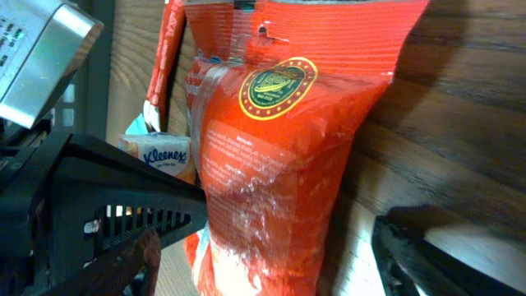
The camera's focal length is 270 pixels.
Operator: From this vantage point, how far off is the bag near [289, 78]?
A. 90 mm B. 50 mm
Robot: A
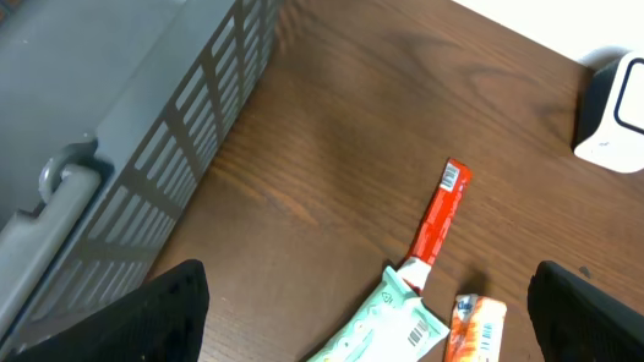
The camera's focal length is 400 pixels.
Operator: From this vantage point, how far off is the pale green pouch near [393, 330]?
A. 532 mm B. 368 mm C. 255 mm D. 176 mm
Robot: B
